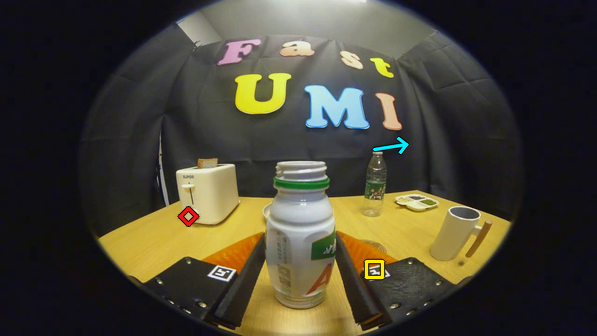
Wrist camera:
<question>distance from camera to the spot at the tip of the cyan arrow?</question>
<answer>Approximately 78.2 centimetres</answer>
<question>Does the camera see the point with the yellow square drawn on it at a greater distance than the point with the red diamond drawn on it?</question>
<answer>No</answer>
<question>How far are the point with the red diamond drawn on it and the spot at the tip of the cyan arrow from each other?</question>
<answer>Approximately 110.9 centimetres</answer>
